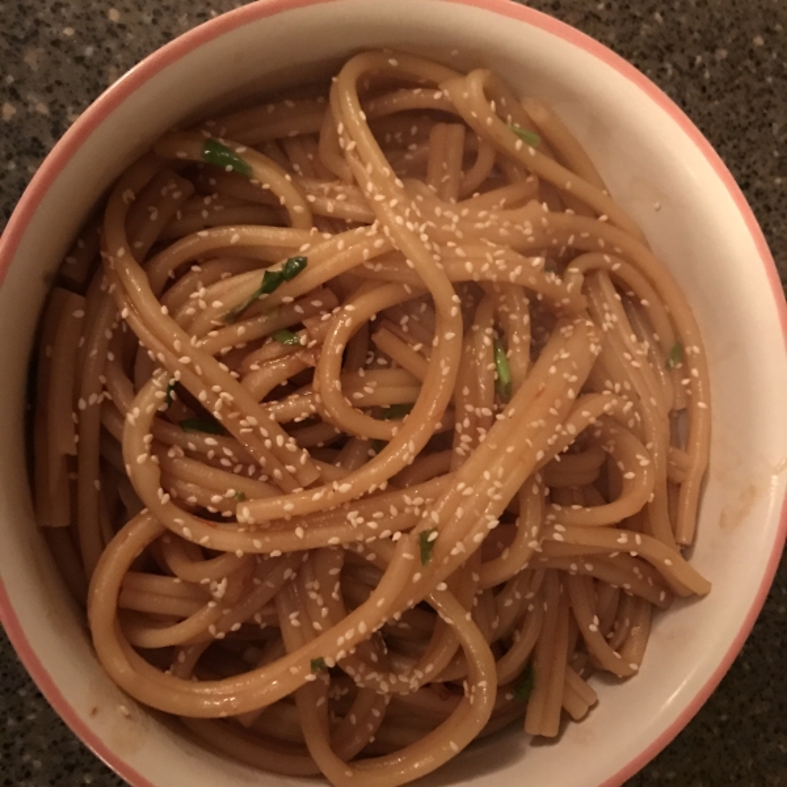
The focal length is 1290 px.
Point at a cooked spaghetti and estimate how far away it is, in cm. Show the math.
Position in the image: (370, 424)
Opposite edges: (349, 781), (391, 57)
Size in pixels = sqrt((391 - 349)**2 + (781 - 57)**2) = 725 px
Real size ~ 12.4 cm
Depth = focal length * real size / size in pixels = 1290 * 12.4 / 725 = 22.1 cm
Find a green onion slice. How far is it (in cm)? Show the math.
Position in the image: (269, 285)
Opposite edges: (224, 320), (306, 257)
Size in pixels = sqrt((306 - 224)**2 + (320 - 257)**2) = 103 px
Real size ~ 1.7 cm
Depth = focal length * real size / size in pixels = 1290 * 1.7 / 103 = 21.3 cm
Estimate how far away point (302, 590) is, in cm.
22.2
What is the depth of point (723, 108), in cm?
24.5
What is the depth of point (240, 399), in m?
0.213
